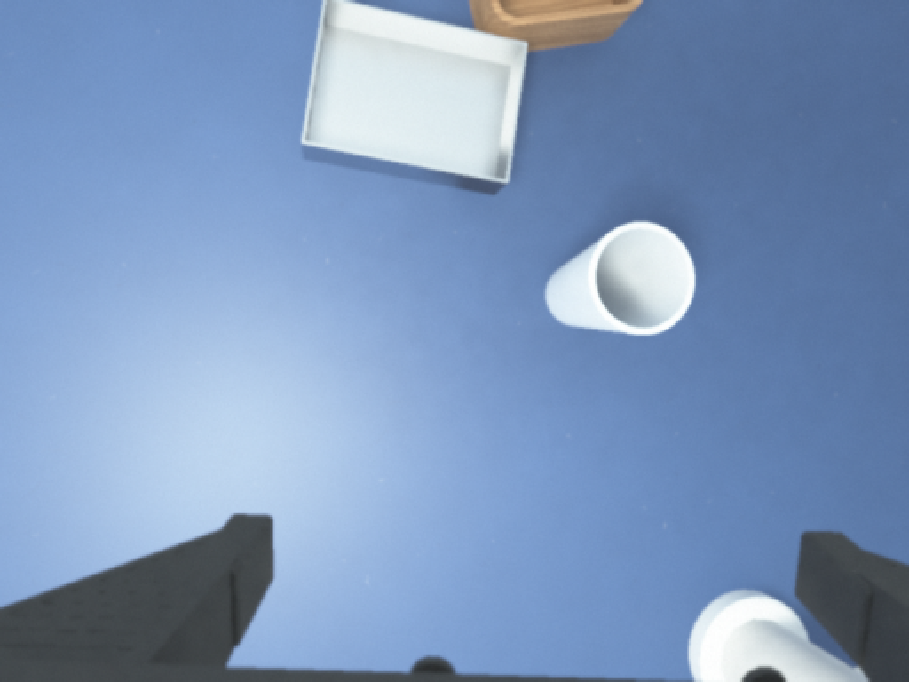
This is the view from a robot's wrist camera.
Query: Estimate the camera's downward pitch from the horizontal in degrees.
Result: 79 deg.
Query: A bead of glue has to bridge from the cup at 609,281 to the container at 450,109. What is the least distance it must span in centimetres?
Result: 6.8 centimetres.
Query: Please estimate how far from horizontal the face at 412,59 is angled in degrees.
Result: 0 deg.
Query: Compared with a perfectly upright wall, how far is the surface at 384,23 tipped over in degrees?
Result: 0 deg.
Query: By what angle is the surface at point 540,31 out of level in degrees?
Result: 89 deg.
